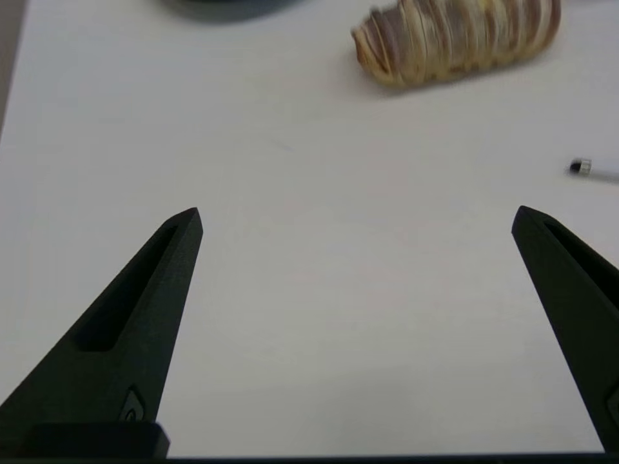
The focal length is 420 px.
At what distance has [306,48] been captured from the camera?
0.35 m

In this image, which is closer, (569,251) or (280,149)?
(569,251)

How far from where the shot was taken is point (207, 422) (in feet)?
0.85

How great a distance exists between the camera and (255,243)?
0.970ft

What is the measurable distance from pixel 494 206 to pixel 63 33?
1.396 ft

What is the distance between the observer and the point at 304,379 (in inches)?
10.10

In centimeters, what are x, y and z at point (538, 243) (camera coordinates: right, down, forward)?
(6.1, 0.3, 10.6)

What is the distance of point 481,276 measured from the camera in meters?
0.26

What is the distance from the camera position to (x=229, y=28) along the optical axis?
37.7 cm

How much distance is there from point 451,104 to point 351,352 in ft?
0.64

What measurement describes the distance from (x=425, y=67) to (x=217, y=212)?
18.5 centimetres

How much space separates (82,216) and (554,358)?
0.34 meters

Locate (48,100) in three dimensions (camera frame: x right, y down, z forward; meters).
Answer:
(-0.233, -0.118, 0.384)

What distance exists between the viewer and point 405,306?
26.1 cm

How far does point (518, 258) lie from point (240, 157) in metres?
0.21

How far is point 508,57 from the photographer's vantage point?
299 mm

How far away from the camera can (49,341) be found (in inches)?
11.78

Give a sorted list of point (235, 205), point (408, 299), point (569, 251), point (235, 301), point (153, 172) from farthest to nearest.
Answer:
point (153, 172) → point (235, 205) → point (235, 301) → point (408, 299) → point (569, 251)

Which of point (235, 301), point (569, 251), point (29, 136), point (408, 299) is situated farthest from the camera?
point (29, 136)

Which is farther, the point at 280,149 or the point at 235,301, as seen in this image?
the point at 280,149

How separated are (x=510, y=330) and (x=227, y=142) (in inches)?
9.57

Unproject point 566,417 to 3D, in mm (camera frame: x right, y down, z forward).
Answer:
(144, 104, 222)

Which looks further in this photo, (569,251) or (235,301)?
(235,301)
